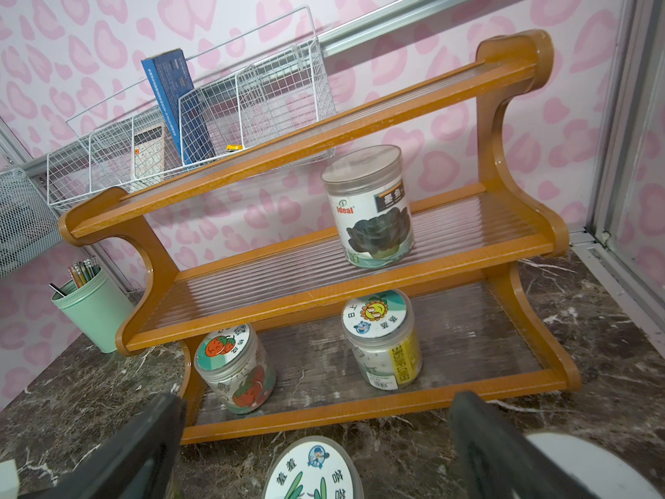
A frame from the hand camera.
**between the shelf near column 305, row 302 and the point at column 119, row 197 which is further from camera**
The point at column 119, row 197.

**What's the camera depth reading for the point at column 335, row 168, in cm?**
Around 30.7 centimeters.

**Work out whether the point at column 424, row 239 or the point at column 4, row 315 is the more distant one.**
The point at column 4, row 315.

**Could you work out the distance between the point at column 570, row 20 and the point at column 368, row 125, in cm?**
Around 38.2 centimeters.

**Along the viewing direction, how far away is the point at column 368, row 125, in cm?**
Around 24.9 centimeters.

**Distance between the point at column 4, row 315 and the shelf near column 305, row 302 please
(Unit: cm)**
Around 80.9 centimeters.

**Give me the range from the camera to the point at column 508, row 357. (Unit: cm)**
Around 35.7 centimeters.

